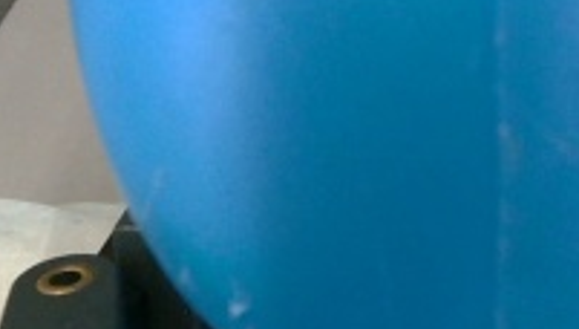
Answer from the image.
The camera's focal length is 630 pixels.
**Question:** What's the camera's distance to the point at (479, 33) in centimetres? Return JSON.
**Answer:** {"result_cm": 4.4}

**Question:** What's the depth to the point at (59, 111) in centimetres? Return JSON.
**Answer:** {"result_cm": 128.2}

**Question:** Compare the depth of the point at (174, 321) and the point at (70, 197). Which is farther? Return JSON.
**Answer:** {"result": "point at (70, 197)"}

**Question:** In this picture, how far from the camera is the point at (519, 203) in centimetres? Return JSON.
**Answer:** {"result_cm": 4.9}

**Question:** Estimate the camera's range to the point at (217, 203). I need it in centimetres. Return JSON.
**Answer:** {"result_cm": 5.4}

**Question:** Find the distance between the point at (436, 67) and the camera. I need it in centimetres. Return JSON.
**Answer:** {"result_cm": 4.5}

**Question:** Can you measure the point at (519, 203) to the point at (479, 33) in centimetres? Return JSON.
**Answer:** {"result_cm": 1.4}

